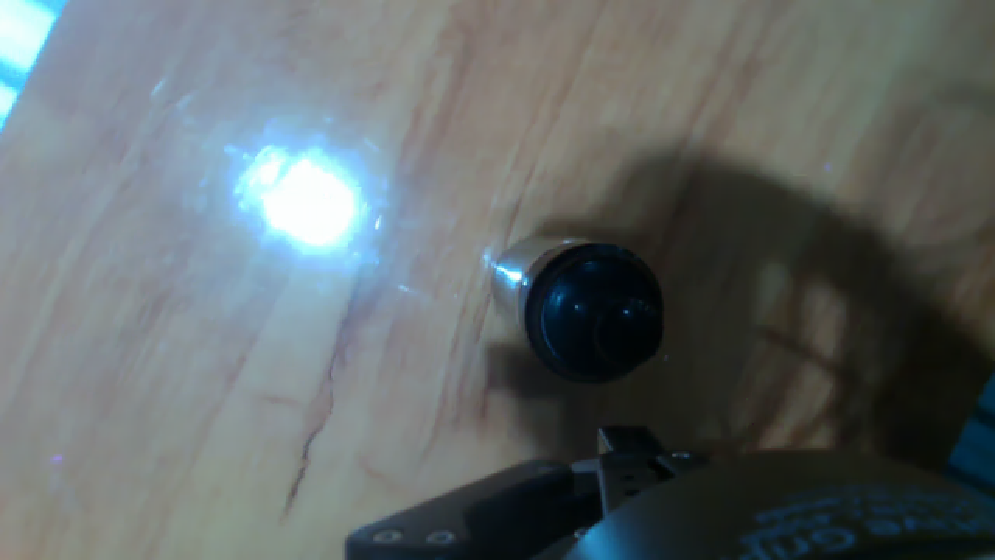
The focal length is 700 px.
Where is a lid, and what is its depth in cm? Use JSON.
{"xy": [596, 297], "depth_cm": 29.3}
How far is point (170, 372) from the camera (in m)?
0.40
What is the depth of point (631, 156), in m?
0.43
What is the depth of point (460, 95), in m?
0.41
